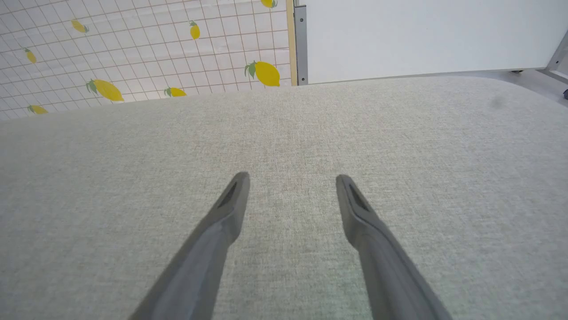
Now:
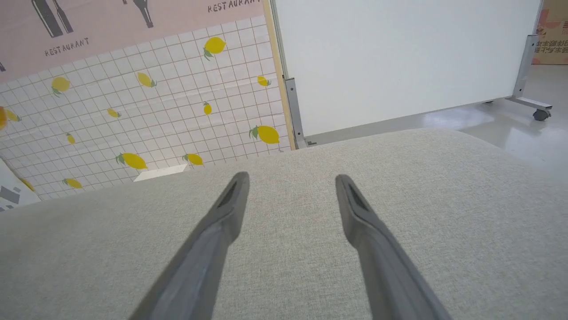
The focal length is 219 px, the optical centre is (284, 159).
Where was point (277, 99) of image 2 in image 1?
[282, 29]
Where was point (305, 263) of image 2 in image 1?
[318, 260]
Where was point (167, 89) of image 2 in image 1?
[145, 0]
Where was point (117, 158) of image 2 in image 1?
[88, 85]
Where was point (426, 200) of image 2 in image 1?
[516, 171]
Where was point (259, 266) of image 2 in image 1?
[234, 255]
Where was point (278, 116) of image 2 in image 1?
[282, 52]
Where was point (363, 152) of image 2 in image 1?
[403, 93]
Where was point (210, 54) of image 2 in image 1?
out of view
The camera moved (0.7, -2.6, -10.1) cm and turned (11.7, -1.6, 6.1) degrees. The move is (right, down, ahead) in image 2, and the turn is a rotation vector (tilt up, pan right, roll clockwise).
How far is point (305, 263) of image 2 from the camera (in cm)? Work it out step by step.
Match in image 1: (318, 260)
Lens distortion: small
Corrected for the turn = (318, 260) rotated by (-11.7, 1.6, -6.1) degrees = (344, 316)
Parallax in y = 316 - 263 = 53 px
Pixels from centre = 316 - 159 = 157 px
Depth = (focal length * move down - pixels from centre * move ahead) / parallax = (219 * (-2.6) - 157 * (-10.1)) / 53 = (-569.4 - (-1585.7)) / 53 = 1016.3 / 53 = 19.2 cm
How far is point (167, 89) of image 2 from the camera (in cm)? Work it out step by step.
Match in image 1: (145, 0)
Lens distortion: too large to triangulate
Depth ≈ 78.6 cm
